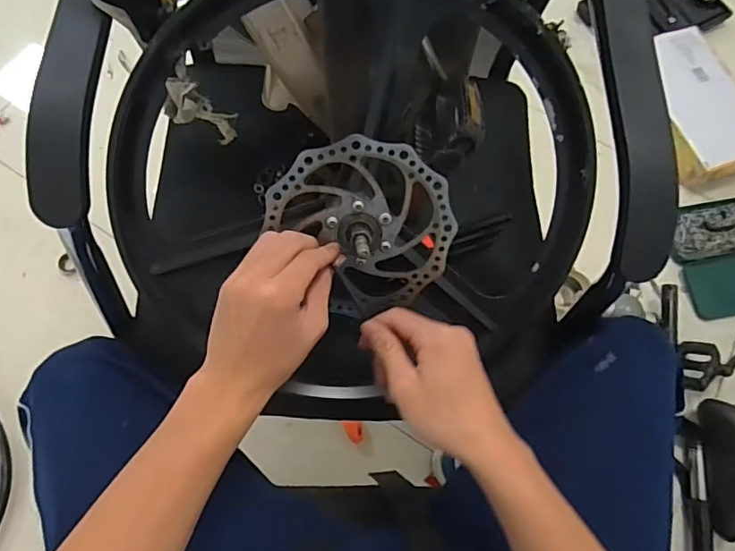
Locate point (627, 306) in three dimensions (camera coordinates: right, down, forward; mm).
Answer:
(494, 57, 1035)

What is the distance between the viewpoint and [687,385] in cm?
101.1

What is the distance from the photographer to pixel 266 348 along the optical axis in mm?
354

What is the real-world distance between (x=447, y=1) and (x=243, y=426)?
34.2cm

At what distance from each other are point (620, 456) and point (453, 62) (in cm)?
39.2

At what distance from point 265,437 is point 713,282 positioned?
963 mm

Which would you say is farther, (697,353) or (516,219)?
(697,353)

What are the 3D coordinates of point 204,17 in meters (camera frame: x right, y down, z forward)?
(-0.122, -0.193, 0.375)

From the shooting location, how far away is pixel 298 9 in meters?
0.445

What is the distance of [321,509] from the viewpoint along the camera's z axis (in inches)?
19.39

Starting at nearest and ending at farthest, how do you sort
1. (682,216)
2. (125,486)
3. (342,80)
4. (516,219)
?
1. (125,486)
2. (342,80)
3. (516,219)
4. (682,216)

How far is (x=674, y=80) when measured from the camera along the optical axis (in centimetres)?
116.1

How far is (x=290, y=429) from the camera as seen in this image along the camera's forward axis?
39.74 inches

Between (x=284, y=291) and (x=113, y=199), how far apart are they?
0.642 feet

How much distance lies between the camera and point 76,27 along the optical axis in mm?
419

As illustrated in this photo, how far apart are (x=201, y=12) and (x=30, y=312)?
2.880 ft

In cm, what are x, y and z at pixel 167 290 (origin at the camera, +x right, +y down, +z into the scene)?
(-18.9, 1.4, 48.4)

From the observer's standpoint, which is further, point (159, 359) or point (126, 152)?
point (159, 359)

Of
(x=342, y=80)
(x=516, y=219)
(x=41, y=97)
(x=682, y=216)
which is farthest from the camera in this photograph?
(x=682, y=216)

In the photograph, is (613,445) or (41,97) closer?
(41,97)

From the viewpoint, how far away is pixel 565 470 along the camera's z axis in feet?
1.710

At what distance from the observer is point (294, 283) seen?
352mm

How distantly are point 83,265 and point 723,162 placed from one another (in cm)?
124.1
